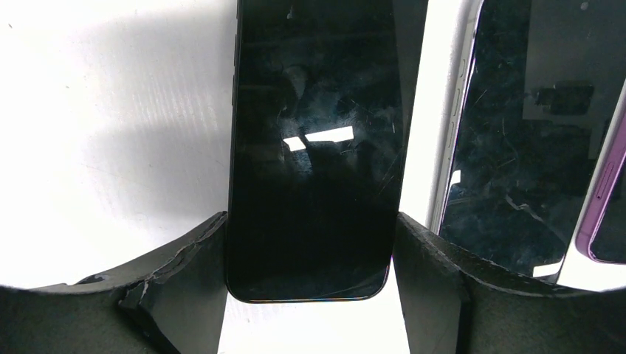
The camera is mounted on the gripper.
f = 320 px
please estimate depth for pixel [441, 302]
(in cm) 8.7 cm.
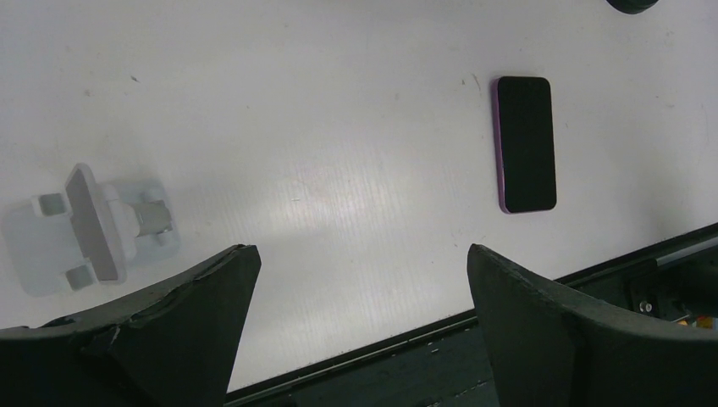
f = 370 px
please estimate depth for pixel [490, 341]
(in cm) 12.2 cm.
